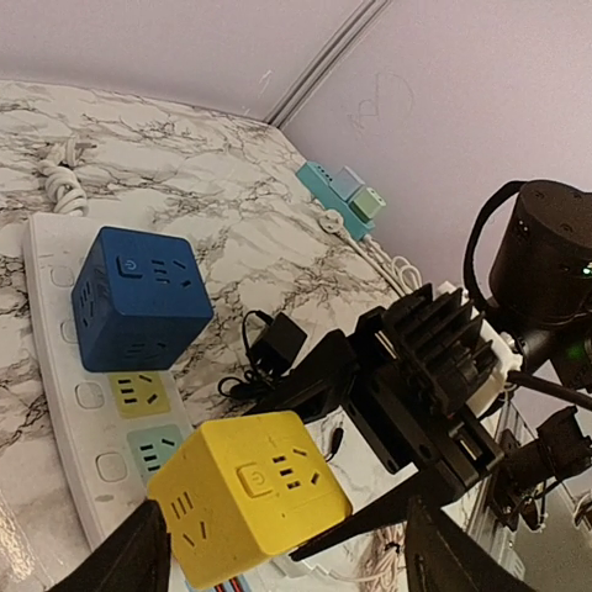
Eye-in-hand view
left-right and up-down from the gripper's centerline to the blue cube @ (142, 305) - 70 mm left, then 5 mm up
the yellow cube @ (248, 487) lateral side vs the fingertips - left
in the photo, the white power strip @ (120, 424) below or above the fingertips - above
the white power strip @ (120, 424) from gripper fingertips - 149 mm
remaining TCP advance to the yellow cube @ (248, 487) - 40 mm
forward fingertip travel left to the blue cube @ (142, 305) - 116 mm
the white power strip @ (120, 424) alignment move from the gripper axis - 91 mm left, then 61 mm down
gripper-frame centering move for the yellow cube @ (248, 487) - 14 mm left, then 35 mm down
